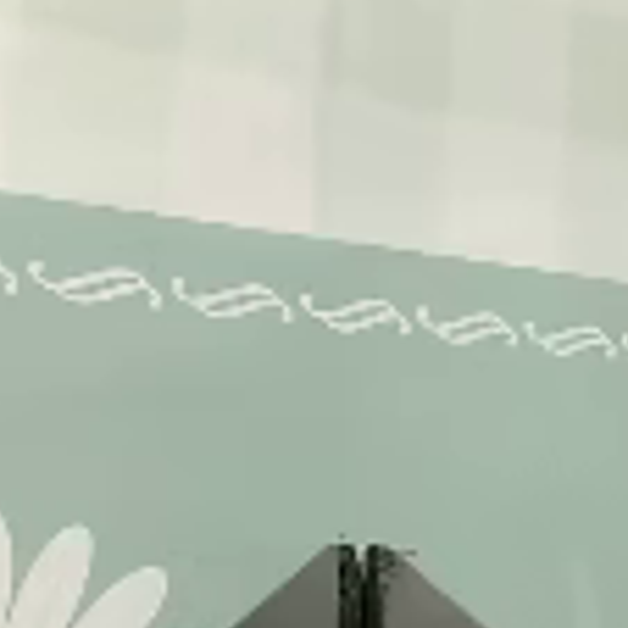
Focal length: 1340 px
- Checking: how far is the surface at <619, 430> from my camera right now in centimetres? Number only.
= 38.2
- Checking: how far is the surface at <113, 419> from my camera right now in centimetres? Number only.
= 31.6
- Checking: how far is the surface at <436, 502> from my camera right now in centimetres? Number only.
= 35.2
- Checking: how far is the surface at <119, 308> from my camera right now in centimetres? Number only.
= 31.8
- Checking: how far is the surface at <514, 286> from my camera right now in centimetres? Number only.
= 36.8
